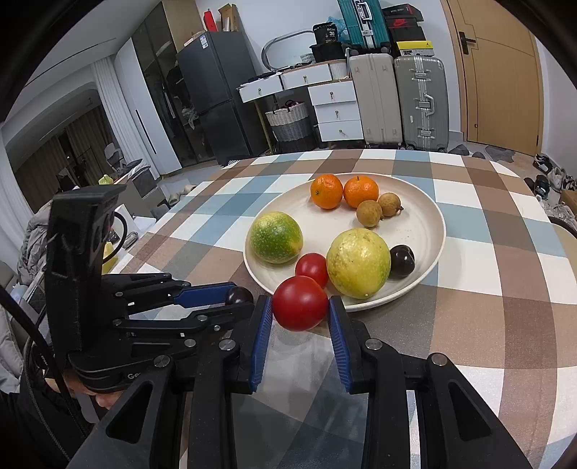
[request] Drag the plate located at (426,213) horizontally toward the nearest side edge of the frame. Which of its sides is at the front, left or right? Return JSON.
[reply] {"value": "right"}
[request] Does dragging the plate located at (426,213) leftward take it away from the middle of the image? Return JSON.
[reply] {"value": "no"}
